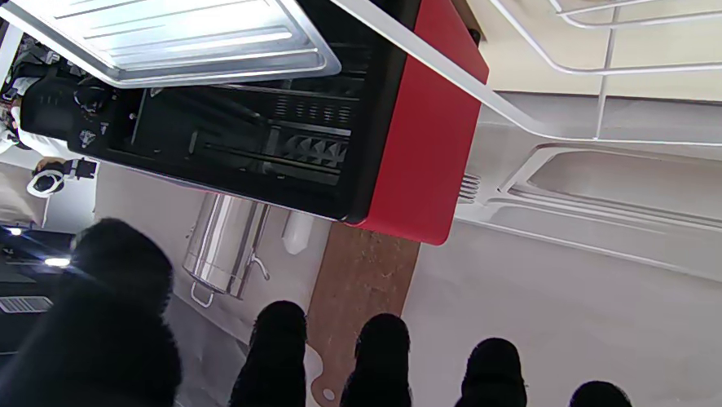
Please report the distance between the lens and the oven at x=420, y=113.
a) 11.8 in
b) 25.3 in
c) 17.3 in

a

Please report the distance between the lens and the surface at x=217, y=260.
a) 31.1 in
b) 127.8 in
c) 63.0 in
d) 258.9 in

a

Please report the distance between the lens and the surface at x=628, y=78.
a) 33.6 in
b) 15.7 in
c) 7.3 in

b

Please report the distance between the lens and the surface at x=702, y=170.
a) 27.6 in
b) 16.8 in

b

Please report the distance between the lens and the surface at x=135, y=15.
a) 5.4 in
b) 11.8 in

b

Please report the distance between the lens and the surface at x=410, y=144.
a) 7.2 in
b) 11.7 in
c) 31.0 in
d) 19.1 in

b

